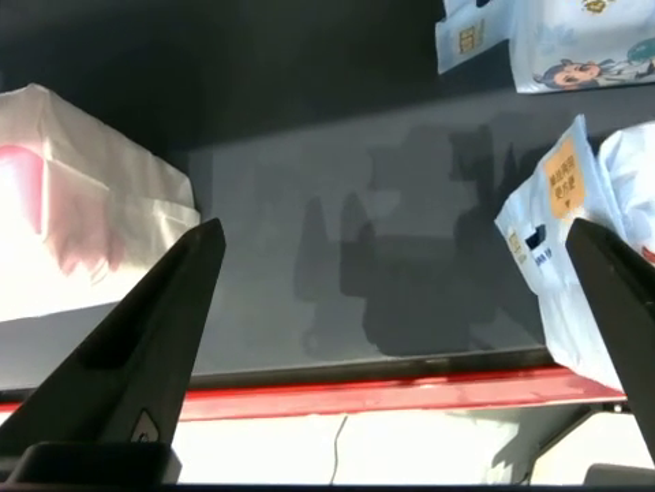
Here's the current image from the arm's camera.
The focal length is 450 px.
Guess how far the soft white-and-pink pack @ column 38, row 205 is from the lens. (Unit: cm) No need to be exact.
17
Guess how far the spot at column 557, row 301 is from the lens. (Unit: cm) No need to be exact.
14
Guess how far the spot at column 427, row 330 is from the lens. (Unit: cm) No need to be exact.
21
